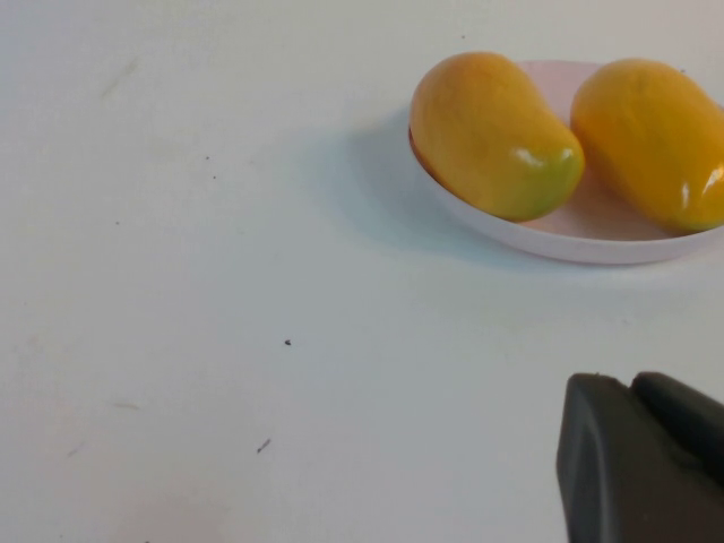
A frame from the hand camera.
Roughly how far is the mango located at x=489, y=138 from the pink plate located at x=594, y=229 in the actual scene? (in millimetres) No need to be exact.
75
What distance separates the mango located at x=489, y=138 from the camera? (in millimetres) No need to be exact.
299
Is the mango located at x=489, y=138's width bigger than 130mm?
No.
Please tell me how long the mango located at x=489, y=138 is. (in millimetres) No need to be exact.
92
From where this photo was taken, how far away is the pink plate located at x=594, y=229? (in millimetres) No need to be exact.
332
